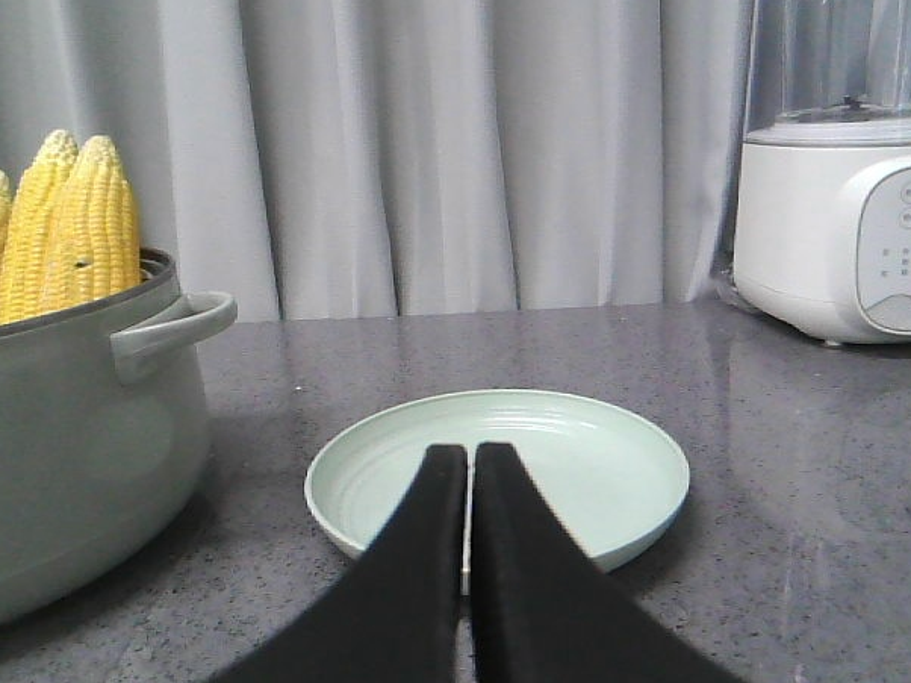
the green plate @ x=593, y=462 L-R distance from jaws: Right: 0.070 m.
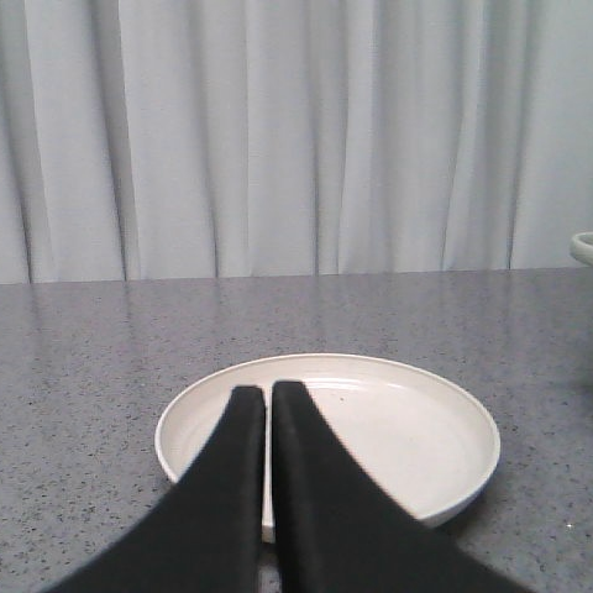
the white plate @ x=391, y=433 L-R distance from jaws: Right: 0.082 m.
